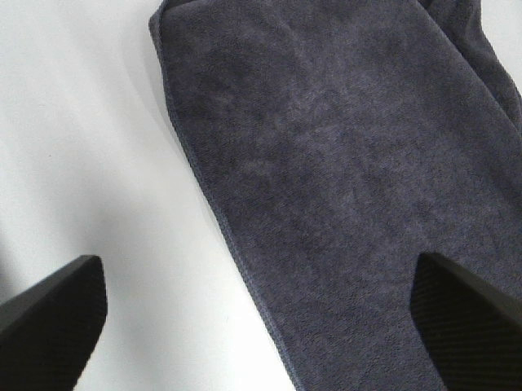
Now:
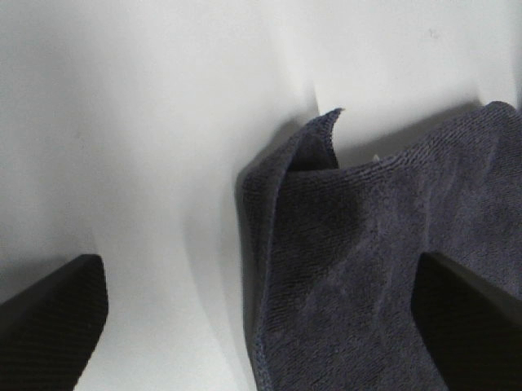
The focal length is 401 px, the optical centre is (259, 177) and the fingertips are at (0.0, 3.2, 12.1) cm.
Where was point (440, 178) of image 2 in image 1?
[287, 2]
